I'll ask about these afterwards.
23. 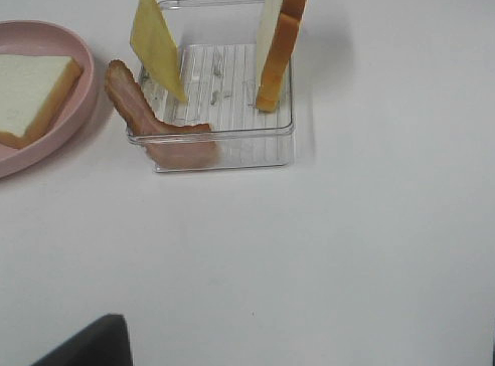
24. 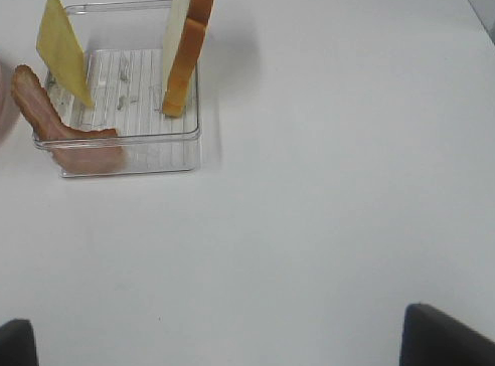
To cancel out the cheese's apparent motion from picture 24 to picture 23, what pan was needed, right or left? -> right
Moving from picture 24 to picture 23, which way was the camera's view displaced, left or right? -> left
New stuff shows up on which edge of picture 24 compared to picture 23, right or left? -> right
